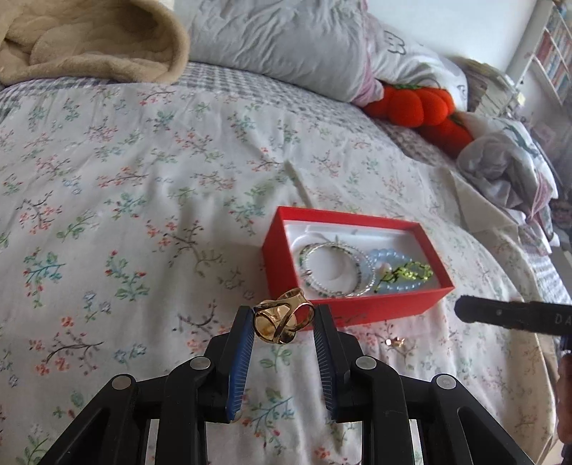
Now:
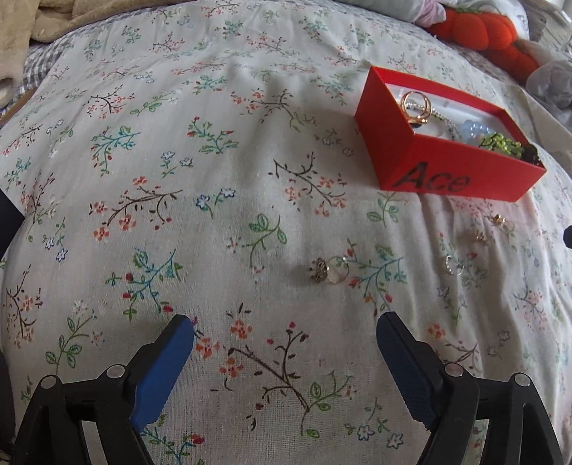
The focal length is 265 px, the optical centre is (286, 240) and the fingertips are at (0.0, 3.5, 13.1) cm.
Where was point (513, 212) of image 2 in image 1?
[417, 325]
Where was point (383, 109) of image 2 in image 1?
[281, 259]
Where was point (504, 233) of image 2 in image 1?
[402, 354]
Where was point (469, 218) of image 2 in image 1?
[364, 347]
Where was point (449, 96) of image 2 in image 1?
[359, 222]
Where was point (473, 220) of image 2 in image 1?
[368, 349]
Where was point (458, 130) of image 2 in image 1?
[361, 265]
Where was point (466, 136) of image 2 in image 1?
[367, 273]
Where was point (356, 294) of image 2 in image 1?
[248, 431]
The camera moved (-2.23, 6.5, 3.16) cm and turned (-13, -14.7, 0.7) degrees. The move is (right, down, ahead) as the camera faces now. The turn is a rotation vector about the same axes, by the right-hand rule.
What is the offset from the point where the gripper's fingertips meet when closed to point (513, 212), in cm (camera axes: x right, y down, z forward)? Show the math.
Match in image 1: (417, 325)
Lens distortion: too large to triangulate
Estimated depth ≈ 19.4 cm
Right of the camera ≈ 23.1 cm
Down from the camera ≈ -2.9 cm
From the fingertips = (right, down, depth) - fingertips = (23.1, -2.9, 19.4) - (0.0, 3.5, 13.1) = (23.1, -6.4, 6.3) cm
Would the fingertips close on that exact spot? no
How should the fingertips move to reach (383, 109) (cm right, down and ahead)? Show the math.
Match in image 1: (281, 259)
Lens distortion: too large to triangulate
Estimated depth ≈ 16.8 cm
Right of the camera ≈ 7.1 cm
Down from the camera ≈ -9.6 cm
From the fingertips = (right, down, depth) - fingertips = (7.1, -9.6, 16.8) - (0.0, 3.5, 13.1) = (7.1, -13.1, 3.7) cm
Would the fingertips close on that exact spot? no
